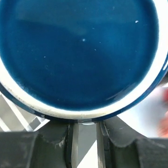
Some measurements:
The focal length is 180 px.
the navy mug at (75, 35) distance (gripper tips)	8 cm
